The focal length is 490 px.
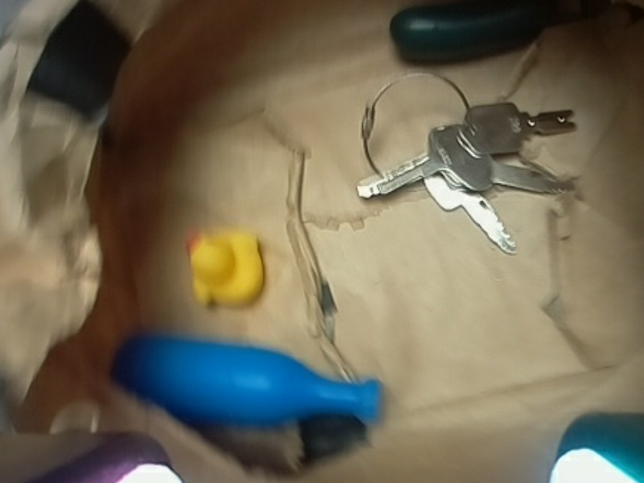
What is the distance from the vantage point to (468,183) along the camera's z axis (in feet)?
0.861

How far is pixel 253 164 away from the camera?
28.7 cm

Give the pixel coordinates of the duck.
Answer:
(228, 266)

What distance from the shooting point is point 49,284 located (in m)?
0.177

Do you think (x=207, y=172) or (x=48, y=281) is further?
(x=207, y=172)

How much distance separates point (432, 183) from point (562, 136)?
0.074m

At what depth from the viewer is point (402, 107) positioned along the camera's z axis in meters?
0.279

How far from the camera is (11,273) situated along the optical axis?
0.176 metres

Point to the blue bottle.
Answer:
(237, 381)

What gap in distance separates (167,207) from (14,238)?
0.115m

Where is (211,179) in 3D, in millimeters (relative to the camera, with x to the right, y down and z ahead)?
(-64, -36, 289)

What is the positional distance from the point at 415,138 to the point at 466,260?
0.074 m

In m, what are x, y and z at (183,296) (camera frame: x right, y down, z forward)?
(-0.078, 0.031, 0.278)

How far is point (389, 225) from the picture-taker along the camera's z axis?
267 millimetres

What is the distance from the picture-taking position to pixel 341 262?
268 mm

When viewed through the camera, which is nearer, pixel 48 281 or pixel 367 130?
pixel 48 281

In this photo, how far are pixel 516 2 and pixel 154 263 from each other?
0.246 m

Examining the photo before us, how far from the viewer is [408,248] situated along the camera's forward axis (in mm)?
263
